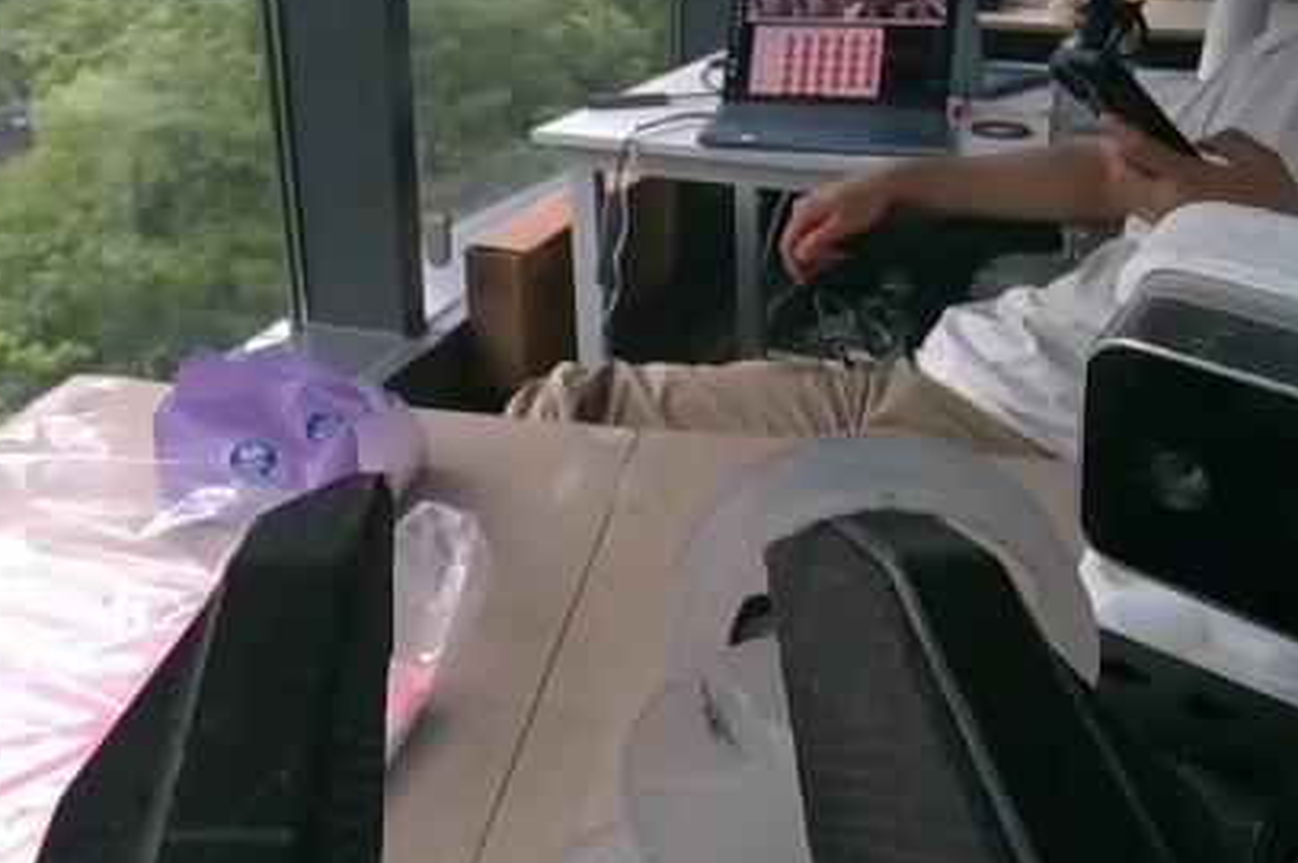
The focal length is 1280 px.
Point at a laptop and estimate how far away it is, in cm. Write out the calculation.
Pixel: (836, 52)
Endpoints: (729, 44), (955, 56)
Size in the image = √((955 - 729)² + (56 - 44)²) = 226 px
Physical size ≈ 26.4 cm
Distance = focal length × physical size / size in the image = 1280 × 26.4 / 226 = 149.5 cm
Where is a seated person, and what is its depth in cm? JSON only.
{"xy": [1229, 84], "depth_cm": 100.0}
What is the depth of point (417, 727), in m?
0.514
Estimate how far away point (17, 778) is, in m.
0.439
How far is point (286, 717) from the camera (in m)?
0.069
